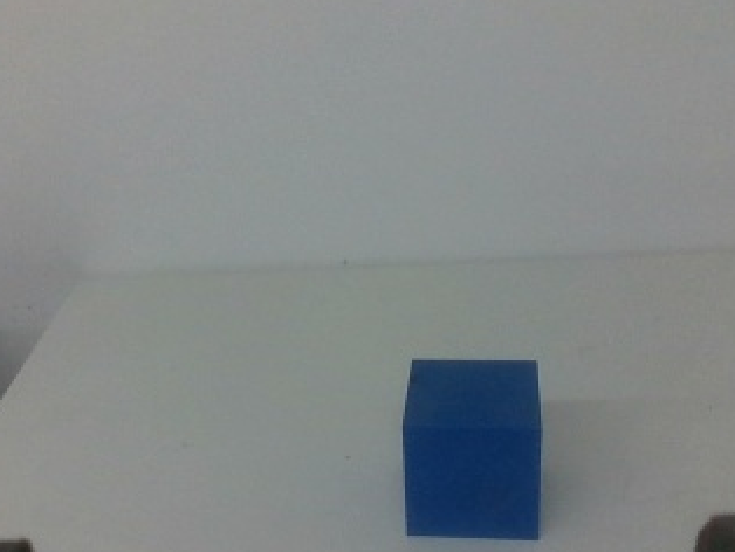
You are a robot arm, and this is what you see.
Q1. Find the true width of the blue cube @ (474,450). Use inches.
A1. Probably around 1.9 in.

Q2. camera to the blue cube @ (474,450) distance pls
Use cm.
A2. Roughly 38.9 cm from the viewpoint.

